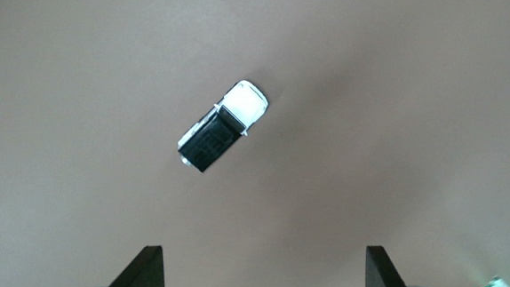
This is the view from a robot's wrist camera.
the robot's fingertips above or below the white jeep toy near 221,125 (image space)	below
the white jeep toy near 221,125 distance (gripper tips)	281 mm
